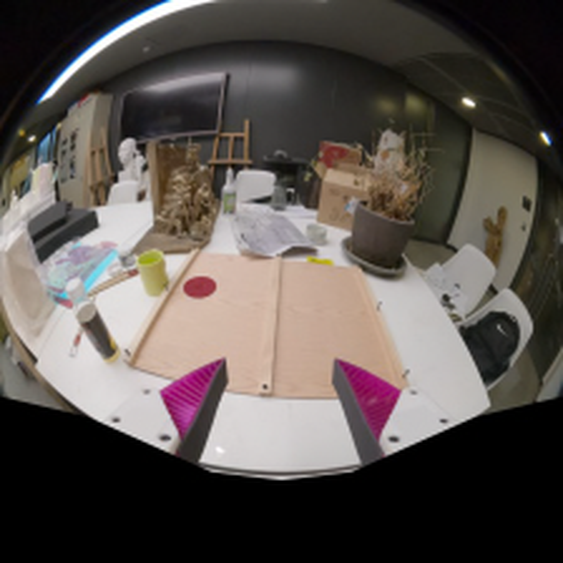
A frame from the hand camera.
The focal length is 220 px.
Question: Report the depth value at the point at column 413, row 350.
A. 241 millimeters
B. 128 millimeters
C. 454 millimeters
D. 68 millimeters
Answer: C

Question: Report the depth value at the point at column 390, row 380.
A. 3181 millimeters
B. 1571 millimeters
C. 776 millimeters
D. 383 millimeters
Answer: D

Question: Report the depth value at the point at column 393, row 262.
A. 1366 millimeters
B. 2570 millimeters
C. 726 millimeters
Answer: C

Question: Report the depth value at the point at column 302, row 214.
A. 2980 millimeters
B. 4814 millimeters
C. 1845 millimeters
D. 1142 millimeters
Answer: D

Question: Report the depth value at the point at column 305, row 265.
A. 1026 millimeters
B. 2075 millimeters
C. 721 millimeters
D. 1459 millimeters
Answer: C

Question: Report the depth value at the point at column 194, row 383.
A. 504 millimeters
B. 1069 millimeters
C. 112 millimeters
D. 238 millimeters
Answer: C

